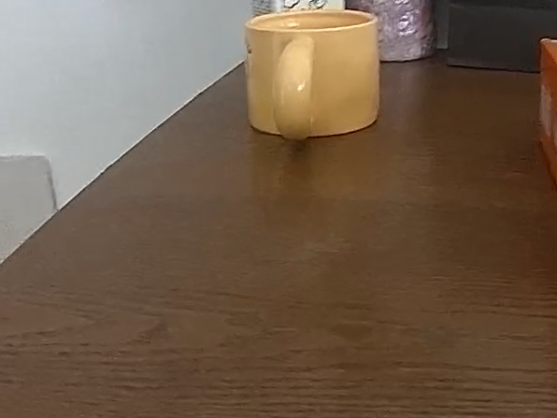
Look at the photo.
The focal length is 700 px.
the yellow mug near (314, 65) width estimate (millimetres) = 91
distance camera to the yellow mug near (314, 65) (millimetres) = 434
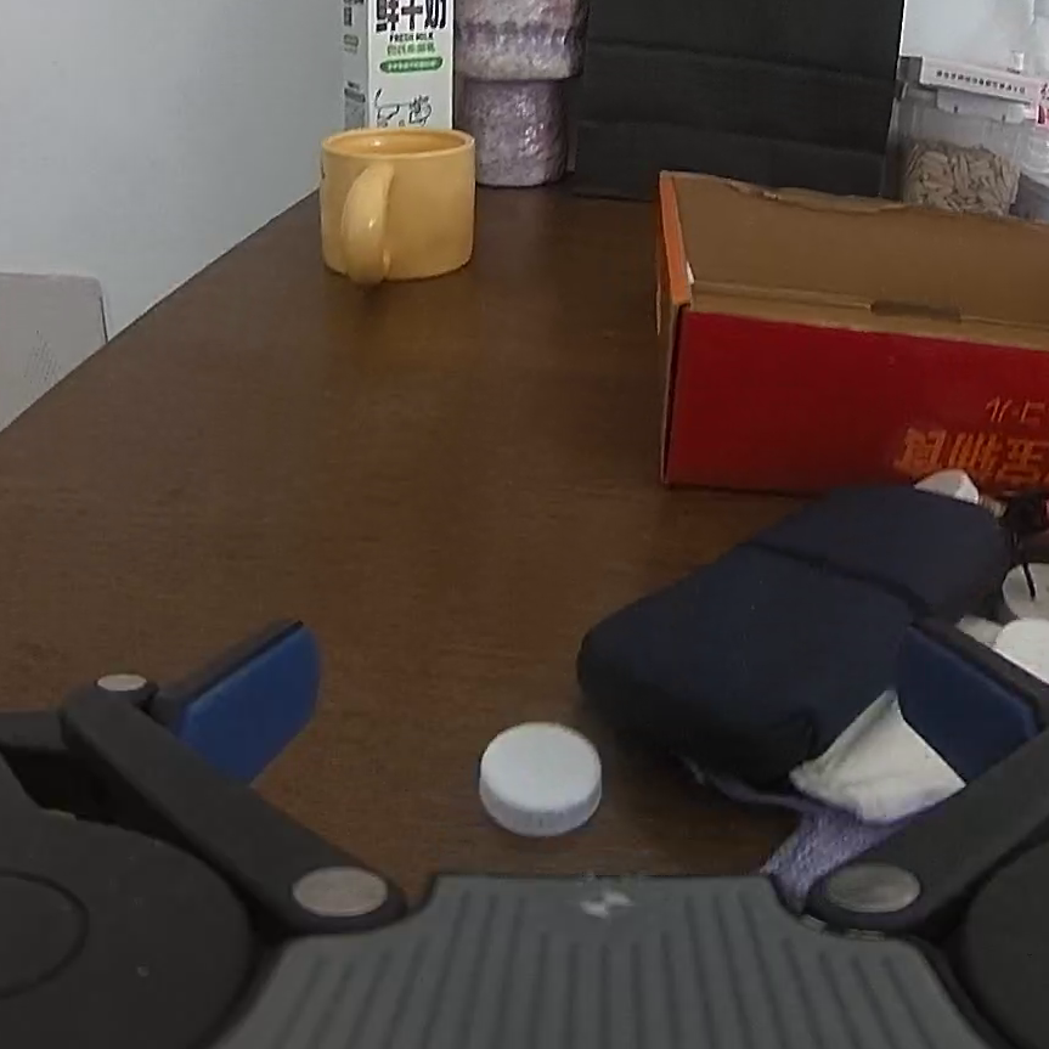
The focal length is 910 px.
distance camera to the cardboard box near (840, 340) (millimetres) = 299
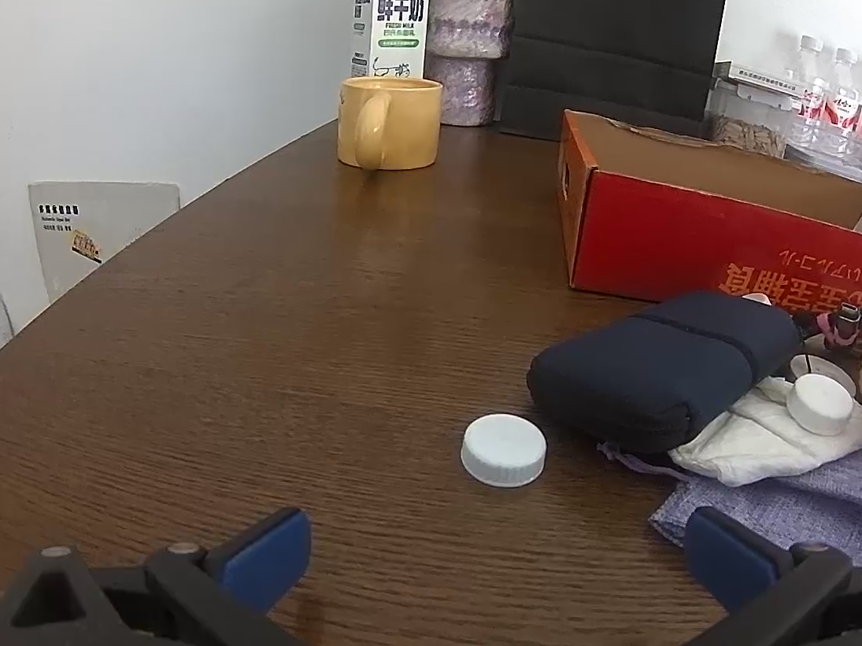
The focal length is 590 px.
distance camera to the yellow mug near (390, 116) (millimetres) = 461
